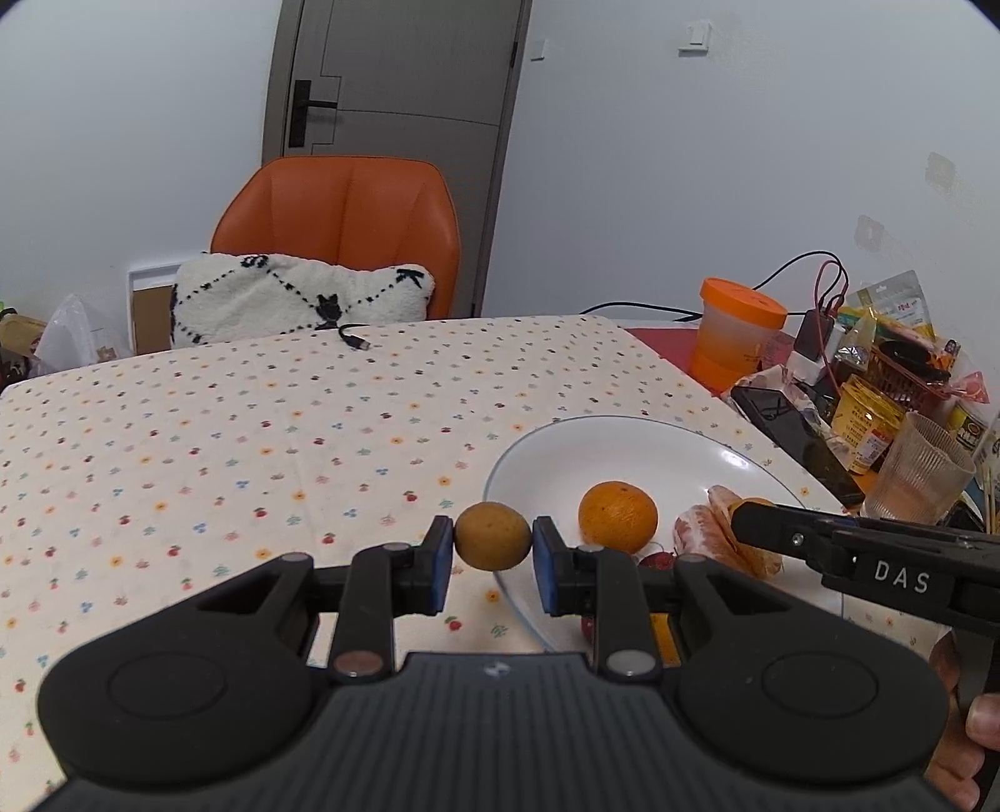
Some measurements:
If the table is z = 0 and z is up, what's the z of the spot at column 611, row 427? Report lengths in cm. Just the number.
3.6

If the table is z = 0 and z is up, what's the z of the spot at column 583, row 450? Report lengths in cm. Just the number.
2.7

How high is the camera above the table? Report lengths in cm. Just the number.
19.2

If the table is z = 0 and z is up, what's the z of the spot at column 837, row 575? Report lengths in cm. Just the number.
10.2

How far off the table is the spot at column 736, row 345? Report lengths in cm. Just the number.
5.2

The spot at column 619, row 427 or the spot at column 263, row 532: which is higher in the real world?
spot at column 619, row 427

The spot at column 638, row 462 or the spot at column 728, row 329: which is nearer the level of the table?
spot at column 638, row 462

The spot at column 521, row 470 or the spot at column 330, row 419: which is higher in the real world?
spot at column 521, row 470

